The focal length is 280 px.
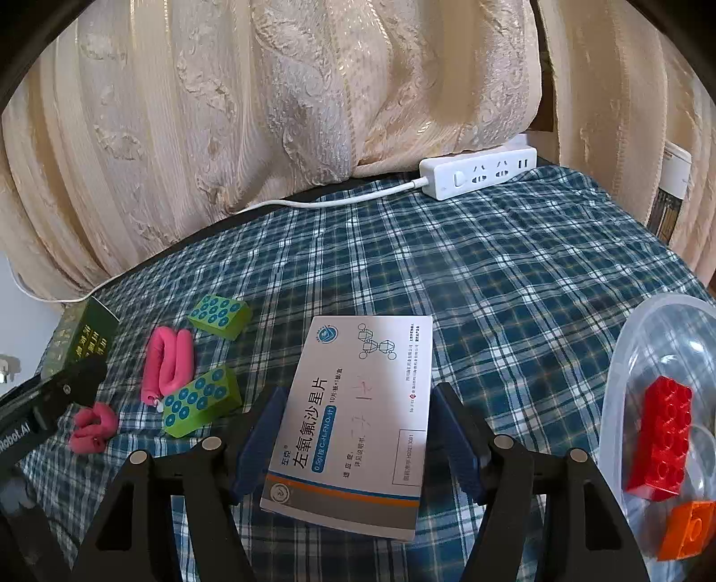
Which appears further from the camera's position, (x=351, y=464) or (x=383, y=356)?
(x=383, y=356)

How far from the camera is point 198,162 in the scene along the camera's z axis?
30.3 centimetres

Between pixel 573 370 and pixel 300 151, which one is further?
pixel 300 151

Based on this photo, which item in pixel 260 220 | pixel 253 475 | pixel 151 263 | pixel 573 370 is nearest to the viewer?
pixel 253 475

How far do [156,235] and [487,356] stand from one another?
524 mm

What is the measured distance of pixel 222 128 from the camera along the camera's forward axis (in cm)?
27.7

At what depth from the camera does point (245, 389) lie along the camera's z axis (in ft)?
0.540

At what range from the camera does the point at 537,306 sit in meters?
0.155

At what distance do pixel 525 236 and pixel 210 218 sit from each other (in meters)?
0.437

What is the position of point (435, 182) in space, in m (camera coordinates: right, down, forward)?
(0.081, -0.142, 0.264)

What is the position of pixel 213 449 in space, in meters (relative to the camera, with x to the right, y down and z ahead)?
(-0.044, 0.040, 0.067)

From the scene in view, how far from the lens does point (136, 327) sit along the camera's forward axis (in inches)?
9.98

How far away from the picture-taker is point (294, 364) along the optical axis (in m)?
0.170

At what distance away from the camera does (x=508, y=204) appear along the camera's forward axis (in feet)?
0.817

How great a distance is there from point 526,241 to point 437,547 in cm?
23.1

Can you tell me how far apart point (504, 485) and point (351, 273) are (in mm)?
189

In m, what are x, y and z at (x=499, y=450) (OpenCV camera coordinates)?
(0.041, 0.040, 0.068)

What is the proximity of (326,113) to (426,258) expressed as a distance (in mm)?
198

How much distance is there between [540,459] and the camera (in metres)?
0.063

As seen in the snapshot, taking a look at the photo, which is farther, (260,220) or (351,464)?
(260,220)

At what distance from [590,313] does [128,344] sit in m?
0.435

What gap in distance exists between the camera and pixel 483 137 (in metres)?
0.233

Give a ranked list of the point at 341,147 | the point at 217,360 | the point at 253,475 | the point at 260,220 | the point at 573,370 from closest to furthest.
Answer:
the point at 253,475
the point at 573,370
the point at 217,360
the point at 341,147
the point at 260,220
